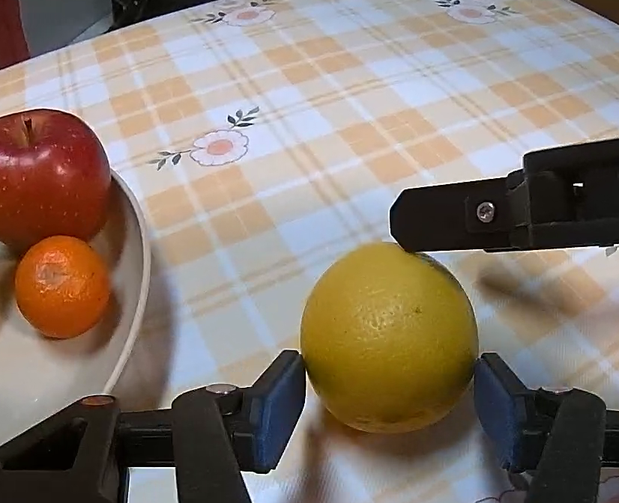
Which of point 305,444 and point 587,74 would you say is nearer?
point 305,444

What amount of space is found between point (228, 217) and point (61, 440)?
0.171 m

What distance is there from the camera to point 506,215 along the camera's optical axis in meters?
0.127

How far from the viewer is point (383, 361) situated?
5.39 inches

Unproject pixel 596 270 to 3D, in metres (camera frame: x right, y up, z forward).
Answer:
(0.124, -0.009, 0.222)

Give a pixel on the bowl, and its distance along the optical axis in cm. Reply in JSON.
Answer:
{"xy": [24, 370], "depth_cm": 19.6}

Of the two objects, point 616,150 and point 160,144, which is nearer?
point 616,150

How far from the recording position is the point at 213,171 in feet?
0.897

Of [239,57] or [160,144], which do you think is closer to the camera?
[160,144]

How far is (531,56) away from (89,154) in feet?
0.958

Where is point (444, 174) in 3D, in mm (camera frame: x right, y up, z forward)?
(65, 38, 266)

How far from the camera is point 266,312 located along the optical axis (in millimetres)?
217

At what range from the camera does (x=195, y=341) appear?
0.209 m

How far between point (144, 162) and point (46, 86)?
131 millimetres

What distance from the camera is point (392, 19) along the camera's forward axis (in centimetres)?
38.3

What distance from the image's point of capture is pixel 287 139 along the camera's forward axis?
0.945ft

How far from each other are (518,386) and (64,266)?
0.158 meters

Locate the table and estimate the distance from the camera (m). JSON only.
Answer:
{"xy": [369, 115], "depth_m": 0.300}

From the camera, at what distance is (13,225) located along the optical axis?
0.200 m
